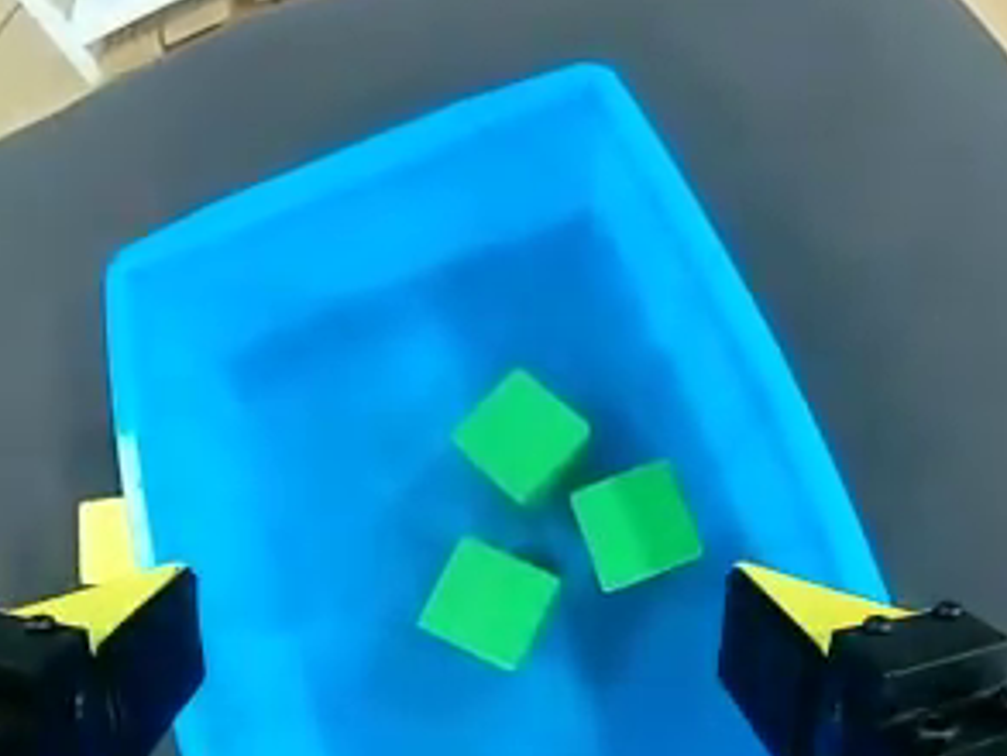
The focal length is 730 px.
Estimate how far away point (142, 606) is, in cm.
8.7
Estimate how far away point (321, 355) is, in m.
0.258
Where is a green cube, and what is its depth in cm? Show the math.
Pixel: (637, 520)
Edges: (588, 544), (684, 507)
Span in pixels = √((684 − 588)² + (544 − 507)²) = 103 px
Real span ≈ 2.8 cm
Distance = focal length × real span ÷ span in pixels = 730 × 2.8 ÷ 103 = 19.8 cm
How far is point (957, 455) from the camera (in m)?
0.210
